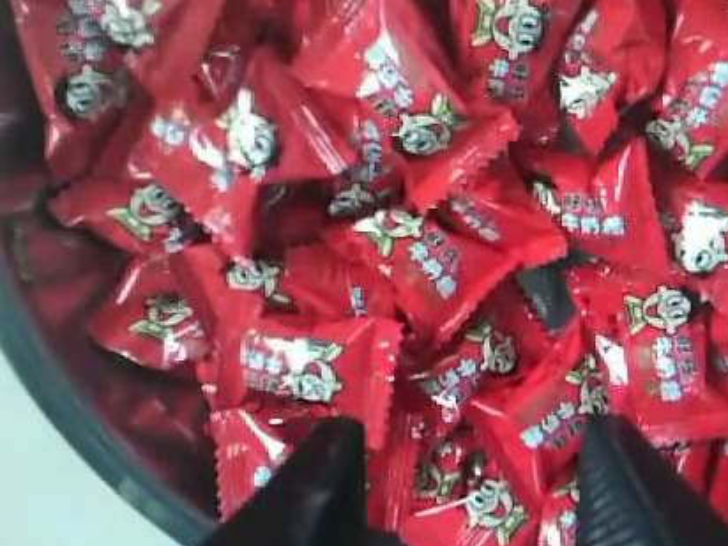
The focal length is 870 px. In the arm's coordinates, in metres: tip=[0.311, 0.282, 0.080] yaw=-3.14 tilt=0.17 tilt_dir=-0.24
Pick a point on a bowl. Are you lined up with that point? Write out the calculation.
Bowl: pixel (34, 274)
Where the gripper would land: (536, 264)
Offset right in the picture ≈ -0.107 m
Offset up in the picture ≈ 0.000 m
Picture right, in the arm's axes = (cos(yaw), sin(yaw)) = (cos(-3.14), sin(-3.14)) = (-1.000, -0.002)
Picture up, in the arm's axes = (-sin(yaw), cos(yaw)) = (0.002, -1.000)
Move = offset right × picture right + offset up × picture up = -0.107 × (-1.000, -0.002) + 0.000 × (0.002, -1.000) = (0.107, 0.000) m
Goal = tip + move = (0.311, 0.282) + (0.107, 0.000) = (0.418, 0.282) m
Distance to move = √(0.107² + 0.000²) = 0.107 m
Lined up (within 0.02 m)? 0.107 ≥ 0.02, so no
